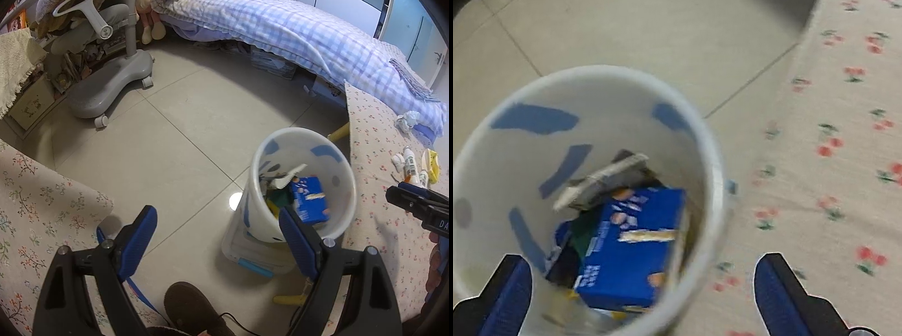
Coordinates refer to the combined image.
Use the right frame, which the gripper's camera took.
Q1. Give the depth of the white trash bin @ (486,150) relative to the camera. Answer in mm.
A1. The camera is 270 mm from the white trash bin @ (486,150).

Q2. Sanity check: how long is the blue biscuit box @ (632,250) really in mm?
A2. I make the blue biscuit box @ (632,250) about 93 mm.

